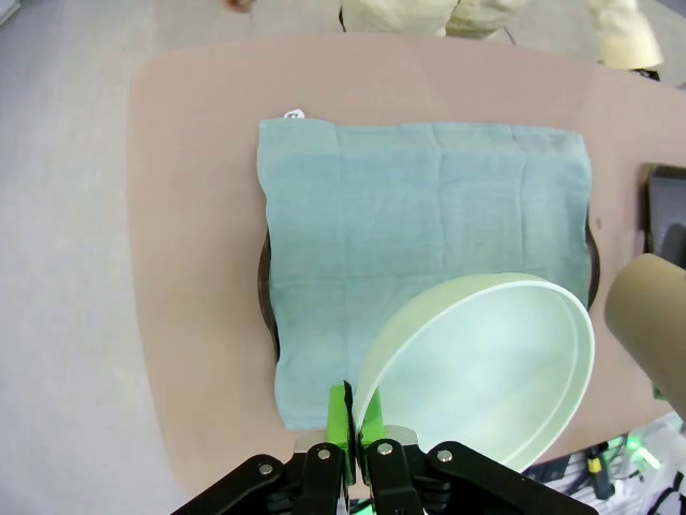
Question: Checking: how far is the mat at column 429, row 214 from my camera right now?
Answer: 435 millimetres

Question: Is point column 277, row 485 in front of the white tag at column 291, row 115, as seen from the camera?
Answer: yes

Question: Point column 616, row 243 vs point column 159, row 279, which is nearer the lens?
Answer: point column 159, row 279

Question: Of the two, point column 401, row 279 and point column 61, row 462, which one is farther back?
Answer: point column 61, row 462

